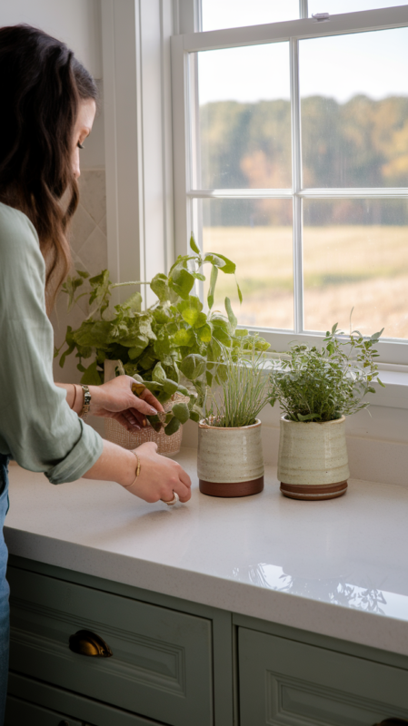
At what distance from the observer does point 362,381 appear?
134 cm

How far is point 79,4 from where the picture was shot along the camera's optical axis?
155 cm

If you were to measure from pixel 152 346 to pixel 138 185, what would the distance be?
39cm

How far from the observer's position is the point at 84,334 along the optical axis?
1.54m

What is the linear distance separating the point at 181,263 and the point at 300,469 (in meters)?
0.57

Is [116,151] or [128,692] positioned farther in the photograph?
[116,151]

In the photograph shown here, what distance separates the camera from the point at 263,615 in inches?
37.1

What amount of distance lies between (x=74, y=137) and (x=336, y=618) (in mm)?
748

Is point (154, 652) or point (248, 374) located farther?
point (248, 374)

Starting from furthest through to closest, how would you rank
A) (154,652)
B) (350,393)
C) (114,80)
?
1. (114,80)
2. (350,393)
3. (154,652)

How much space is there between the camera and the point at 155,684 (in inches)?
42.4

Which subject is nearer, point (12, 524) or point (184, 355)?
point (12, 524)

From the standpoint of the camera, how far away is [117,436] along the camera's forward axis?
4.99 feet

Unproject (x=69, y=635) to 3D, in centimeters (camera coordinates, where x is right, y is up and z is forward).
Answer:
(-23, -46, 117)

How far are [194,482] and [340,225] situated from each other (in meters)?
0.64

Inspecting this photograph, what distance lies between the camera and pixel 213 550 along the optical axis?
108 cm

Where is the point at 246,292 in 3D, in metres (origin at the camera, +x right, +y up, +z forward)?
(0.10, 0.17, 1.68)

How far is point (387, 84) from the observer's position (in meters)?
1.40

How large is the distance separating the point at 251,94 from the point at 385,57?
0.32 m

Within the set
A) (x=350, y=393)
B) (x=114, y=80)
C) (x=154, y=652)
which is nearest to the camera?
(x=154, y=652)

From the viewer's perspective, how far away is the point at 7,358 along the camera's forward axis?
849 mm

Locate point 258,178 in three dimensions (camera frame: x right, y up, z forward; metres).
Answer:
(0.13, 0.43, 1.61)

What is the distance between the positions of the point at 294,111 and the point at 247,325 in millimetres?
500
